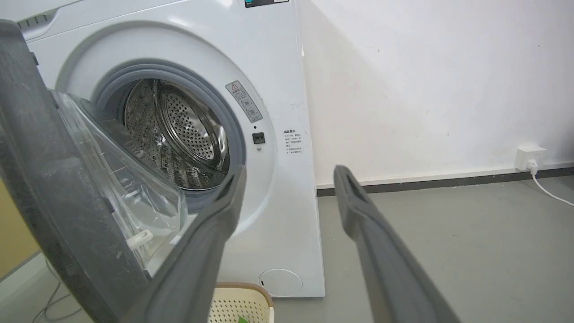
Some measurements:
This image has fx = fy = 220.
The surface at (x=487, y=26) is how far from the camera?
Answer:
Roughly 687 mm
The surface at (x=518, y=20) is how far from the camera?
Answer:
Roughly 667 mm
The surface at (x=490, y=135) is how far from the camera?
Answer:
Roughly 839 mm
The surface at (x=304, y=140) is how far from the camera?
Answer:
Roughly 398 mm
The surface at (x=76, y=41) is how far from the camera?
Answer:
Roughly 361 mm
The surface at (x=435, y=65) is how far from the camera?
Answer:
Roughly 758 mm
